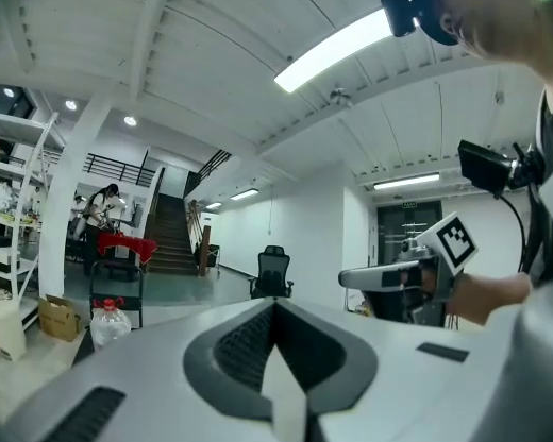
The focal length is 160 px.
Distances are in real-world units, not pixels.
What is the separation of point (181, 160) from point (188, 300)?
7.960m

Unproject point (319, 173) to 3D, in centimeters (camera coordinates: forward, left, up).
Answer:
(318.8, -88.9, 97.8)

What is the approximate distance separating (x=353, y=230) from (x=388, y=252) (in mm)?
2229

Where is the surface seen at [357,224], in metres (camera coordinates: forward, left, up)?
(3.071, -1.654, -0.078)

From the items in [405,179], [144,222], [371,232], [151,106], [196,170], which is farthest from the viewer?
[196,170]

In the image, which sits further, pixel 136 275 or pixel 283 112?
pixel 136 275

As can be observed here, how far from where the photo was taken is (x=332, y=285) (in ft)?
8.412

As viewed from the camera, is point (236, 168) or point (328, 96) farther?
point (236, 168)

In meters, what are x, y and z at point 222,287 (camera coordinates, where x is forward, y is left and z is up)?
(2.997, 1.069, -1.331)

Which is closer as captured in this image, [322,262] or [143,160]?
[322,262]

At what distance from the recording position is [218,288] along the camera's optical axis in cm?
285.4

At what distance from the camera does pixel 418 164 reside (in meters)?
2.370

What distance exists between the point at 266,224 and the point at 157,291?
2.771 metres

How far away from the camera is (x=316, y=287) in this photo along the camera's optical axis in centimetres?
277.1

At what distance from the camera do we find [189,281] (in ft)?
9.891

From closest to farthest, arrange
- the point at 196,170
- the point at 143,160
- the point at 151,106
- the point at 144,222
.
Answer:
the point at 151,106 → the point at 144,222 → the point at 143,160 → the point at 196,170

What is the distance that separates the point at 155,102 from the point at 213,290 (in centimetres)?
308.0

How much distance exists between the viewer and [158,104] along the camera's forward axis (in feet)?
5.087

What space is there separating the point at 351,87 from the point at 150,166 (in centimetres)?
895.6

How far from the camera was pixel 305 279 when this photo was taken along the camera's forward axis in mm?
2961

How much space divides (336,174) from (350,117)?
1224 mm

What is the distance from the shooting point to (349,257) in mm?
2694

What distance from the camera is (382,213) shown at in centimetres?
435.5
